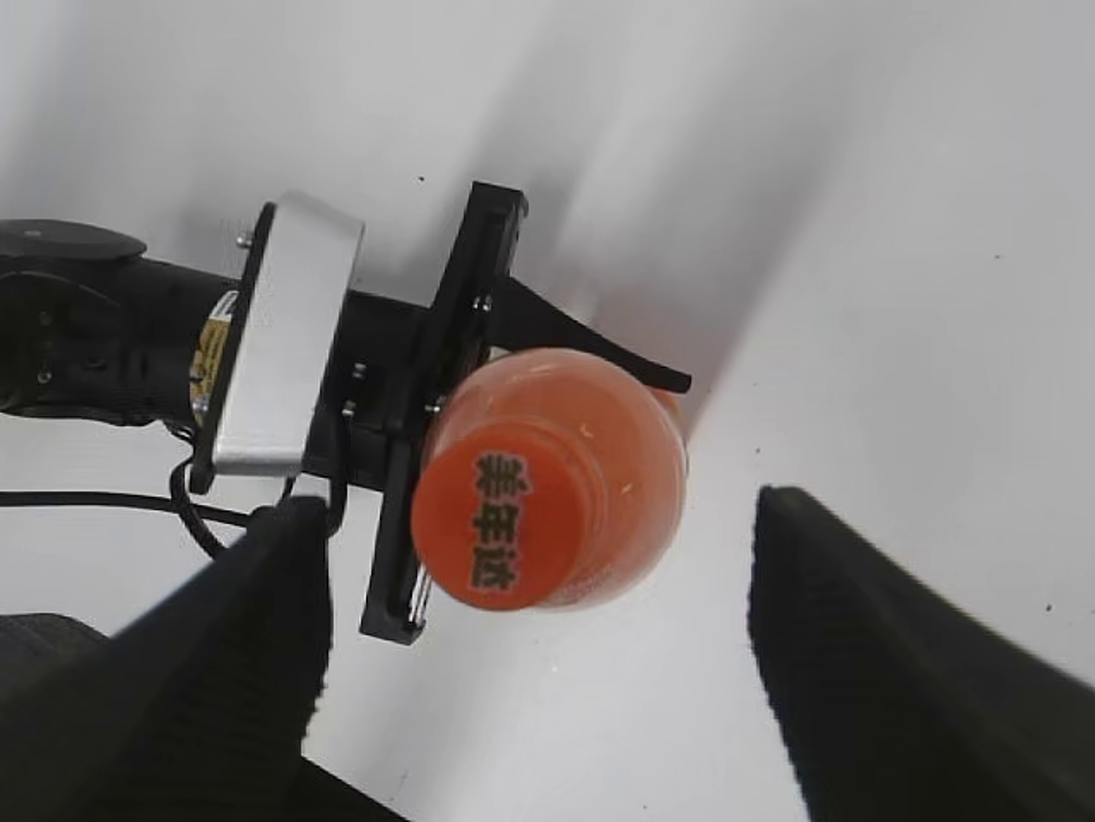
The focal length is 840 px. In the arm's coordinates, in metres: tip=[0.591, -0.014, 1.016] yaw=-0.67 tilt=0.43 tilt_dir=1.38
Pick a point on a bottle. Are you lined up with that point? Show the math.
Bottle: at (550, 497)
Going straight down, the gripper lands at: (554, 540)
Gap right in the picture ≈ -0.001 m
Gap up in the picture ≈ 0.007 m
Picture right, in the arm's axes = (cos(yaw), sin(yaw)) = (cos(-0.67), sin(-0.67)) = (0.784, -0.621)
Picture up, in the arm's axes = (-sin(yaw), cos(yaw)) = (0.621, 0.784)
Move = gap right * picture right + gap up * picture up = -0.001 * (0.784, -0.621) + 0.007 * (0.621, 0.784) = (0.004, 0.006) m
Target = tip + move = (0.591, -0.014) + (0.004, 0.006) = (0.595, -0.008) m
Length of the move = sqrt(0.004^2 + 0.006^2) = 0.007 m
Lined up (within 0.02 m)? 0.007 < 0.02, so yes
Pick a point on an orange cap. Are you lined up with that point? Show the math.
Orange cap: at (500, 514)
Going straight down, the gripper lands at: (554, 540)
Gap right in the picture ≈ -0.010 m
Gap up in the picture ≈ 0.004 m
Picture right, in the arm's axes = (cos(yaw), sin(yaw)) = (cos(-0.67), sin(-0.67)) = (0.784, -0.621)
Picture up, in the arm's axes = (-sin(yaw), cos(yaw)) = (0.621, 0.784)
Move = gap right * picture right + gap up * picture up = -0.010 * (0.784, -0.621) + 0.004 * (0.621, 0.784) = (-0.005, 0.009) m
Target = tip + move = (0.591, -0.014) + (-0.005, 0.009) = (0.586, -0.005) m
Length of the move = sqrt((-0.005)^2 + 0.009^2) = 0.010 m
Lined up (within 0.02 m)? 0.010 < 0.02, so yes
